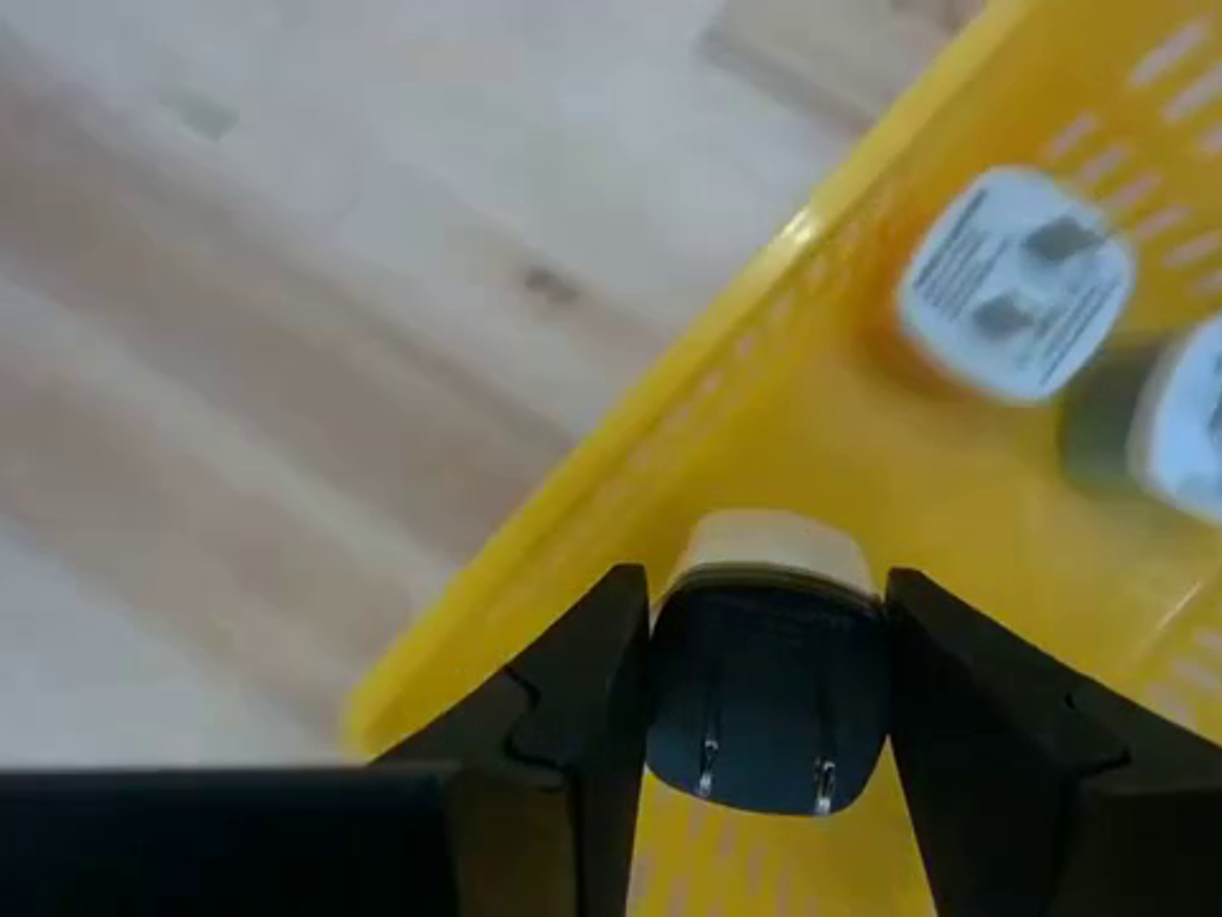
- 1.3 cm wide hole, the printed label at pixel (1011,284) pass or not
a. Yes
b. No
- b
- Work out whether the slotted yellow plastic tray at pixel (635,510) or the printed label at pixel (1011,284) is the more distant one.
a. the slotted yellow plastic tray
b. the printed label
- a
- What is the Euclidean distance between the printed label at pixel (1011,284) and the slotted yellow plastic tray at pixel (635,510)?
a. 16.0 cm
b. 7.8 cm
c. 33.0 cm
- b
